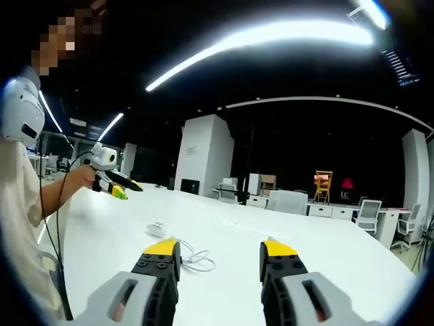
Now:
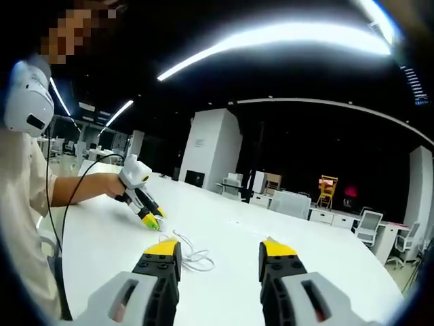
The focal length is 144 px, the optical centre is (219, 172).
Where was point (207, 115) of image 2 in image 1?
[197, 122]
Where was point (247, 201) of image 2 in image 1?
[244, 203]
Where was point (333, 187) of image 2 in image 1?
[329, 181]
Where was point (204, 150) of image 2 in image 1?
[197, 157]
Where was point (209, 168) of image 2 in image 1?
[204, 175]
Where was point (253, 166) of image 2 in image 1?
[247, 168]
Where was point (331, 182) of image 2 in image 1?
[326, 176]
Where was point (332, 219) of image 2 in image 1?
[331, 212]
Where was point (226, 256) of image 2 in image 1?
[226, 256]
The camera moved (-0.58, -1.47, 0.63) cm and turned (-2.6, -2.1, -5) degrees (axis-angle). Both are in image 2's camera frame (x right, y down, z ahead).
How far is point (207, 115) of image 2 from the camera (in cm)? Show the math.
In image 1: (197, 122)
Lens distortion: small
Corrected for the turn = (197, 122) rotated by (2.6, 2.1, 5) degrees = (207, 113)
Disparity in y = 113 - 115 = -2 px, too small to triangulate
Depth by eye ~ 338.4 cm
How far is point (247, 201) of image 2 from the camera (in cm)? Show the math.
In image 1: (244, 203)
Lens distortion: small
Corrected for the turn = (244, 203) rotated by (2.6, 2.1, 5) degrees = (247, 199)
Disparity in y = 199 - 201 = -2 px, too small to triangulate
Depth by eye ~ 122.4 cm
